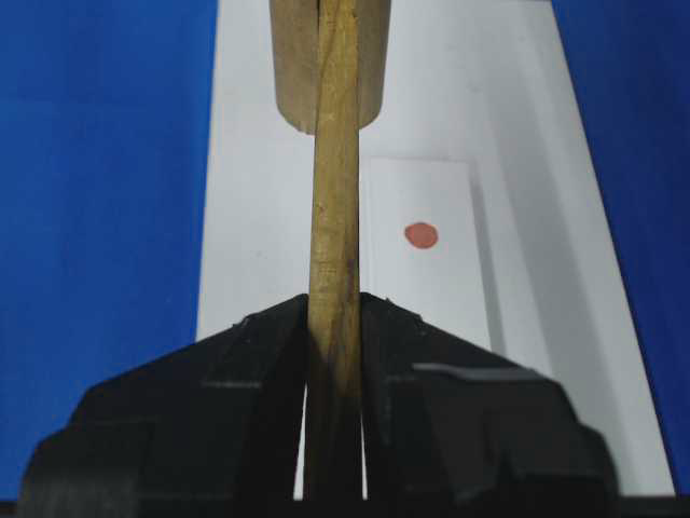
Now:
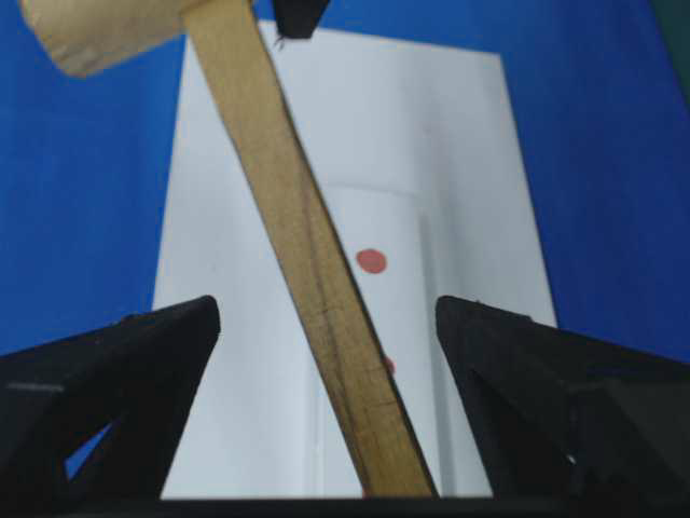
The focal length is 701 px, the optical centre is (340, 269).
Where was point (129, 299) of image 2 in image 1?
[174, 291]
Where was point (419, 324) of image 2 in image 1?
[476, 300]
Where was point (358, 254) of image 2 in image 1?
[407, 228]
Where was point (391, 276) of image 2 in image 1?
[442, 251]
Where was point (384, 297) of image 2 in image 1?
[437, 273]
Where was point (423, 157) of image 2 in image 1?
[472, 119]
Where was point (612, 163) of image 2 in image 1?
[682, 109]
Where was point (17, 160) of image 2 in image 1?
[55, 156]
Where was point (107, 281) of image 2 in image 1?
[150, 274]
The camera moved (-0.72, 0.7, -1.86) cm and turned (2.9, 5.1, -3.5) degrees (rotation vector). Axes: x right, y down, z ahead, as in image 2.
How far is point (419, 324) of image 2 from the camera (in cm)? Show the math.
In image 1: (476, 300)
Lens distortion: small
Without the rotation = (476, 300) rotated by (-2.9, -5.1, 3.5) degrees = (409, 341)
Disparity in y = 341 - 324 = 17 px
Pixels from centre = 341 - 269 = 72 px
Depth = (focal length * move down - pixels from centre * move ahead) / disparity = (701 * 0.7 - 72 * (-1.86)) / 17 = (490.7 - (-133.92)) / 17 = 624.62 / 17 = 36.7 cm
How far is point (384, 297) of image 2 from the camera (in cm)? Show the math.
In image 1: (437, 273)
Lens distortion: small
Without the rotation = (437, 273) rotated by (-2.9, -5.1, 3.5) degrees = (373, 312)
Disparity in y = 312 - 297 = 15 px
Pixels from centre = 312 - 269 = 43 px
Depth = (focal length * move down - pixels from centre * move ahead) / disparity = (701 * 0.7 - 43 * (-1.86)) / 15 = (490.7 - (-79.98)) / 15 = 570.68 / 15 = 38.0 cm
